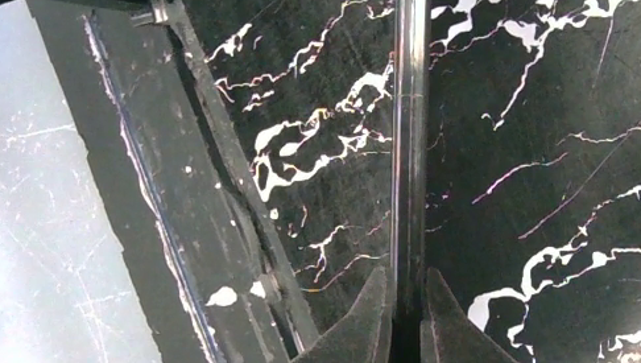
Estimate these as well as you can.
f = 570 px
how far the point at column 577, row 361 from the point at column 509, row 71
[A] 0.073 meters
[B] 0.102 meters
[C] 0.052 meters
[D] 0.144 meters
[D] 0.144 meters
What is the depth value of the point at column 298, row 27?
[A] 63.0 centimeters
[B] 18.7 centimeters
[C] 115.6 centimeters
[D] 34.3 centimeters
[D] 34.3 centimeters
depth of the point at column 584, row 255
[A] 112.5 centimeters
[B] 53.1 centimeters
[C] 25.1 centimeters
[C] 25.1 centimeters
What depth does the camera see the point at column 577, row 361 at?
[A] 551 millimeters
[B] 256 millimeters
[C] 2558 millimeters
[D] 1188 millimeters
[B] 256 millimeters
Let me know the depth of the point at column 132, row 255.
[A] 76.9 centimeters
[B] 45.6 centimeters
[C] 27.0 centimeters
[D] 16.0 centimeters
[B] 45.6 centimeters
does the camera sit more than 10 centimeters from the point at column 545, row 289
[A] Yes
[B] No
[A] Yes
